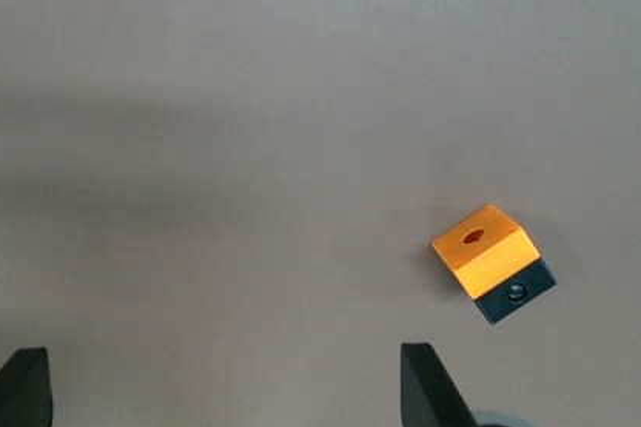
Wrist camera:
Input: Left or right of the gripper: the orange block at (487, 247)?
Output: The answer is right.
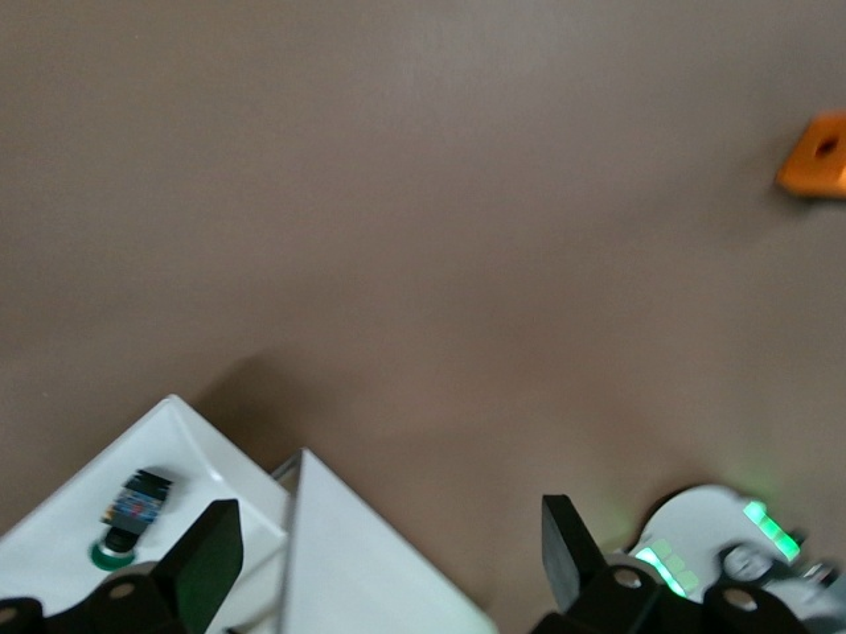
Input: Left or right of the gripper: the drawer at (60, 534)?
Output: The answer is left.
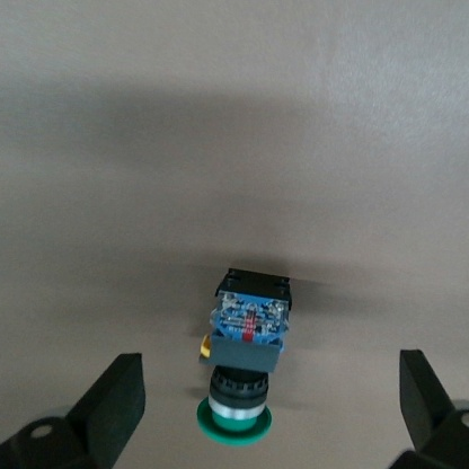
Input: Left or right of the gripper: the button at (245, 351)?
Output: The answer is left.
